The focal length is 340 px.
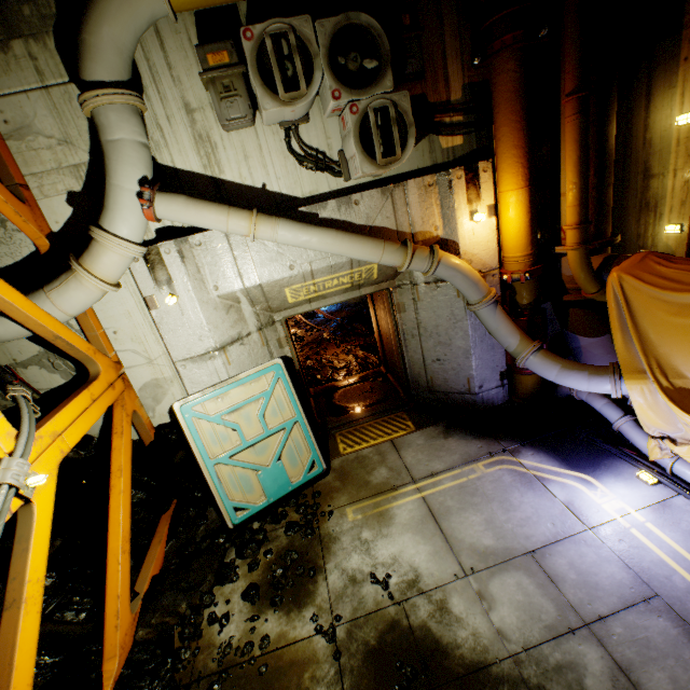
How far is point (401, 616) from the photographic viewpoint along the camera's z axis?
3531 mm

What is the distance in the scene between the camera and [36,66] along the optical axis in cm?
396

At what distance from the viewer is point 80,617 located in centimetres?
392

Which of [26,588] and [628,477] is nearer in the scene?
[26,588]

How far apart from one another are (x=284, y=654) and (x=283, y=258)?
4575 mm

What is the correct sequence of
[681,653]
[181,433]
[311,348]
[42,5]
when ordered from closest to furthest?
[681,653] < [42,5] < [181,433] < [311,348]

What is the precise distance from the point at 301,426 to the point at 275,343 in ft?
4.70

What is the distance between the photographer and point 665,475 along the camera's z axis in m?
4.20

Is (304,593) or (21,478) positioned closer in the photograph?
(21,478)

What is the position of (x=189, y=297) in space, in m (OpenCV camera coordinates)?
(-2.11, -0.65, 4.68)

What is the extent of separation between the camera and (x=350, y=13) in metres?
3.87

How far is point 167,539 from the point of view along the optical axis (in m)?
5.00

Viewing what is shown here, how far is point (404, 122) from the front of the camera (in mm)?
4379

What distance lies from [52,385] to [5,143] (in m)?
3.17

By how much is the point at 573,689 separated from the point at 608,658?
1.37ft

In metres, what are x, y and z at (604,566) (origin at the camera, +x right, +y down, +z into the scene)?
(2.64, 2.25, 3.51)

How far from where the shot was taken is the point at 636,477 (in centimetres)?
432

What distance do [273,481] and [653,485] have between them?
4897 millimetres

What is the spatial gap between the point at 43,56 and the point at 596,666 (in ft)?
26.9

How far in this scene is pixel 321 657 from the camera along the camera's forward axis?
337 centimetres

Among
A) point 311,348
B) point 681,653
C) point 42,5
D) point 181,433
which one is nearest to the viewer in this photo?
point 681,653

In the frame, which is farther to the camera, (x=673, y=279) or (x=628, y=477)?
(x=628, y=477)

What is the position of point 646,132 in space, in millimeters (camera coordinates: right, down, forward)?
(4265, -3014, 4883)
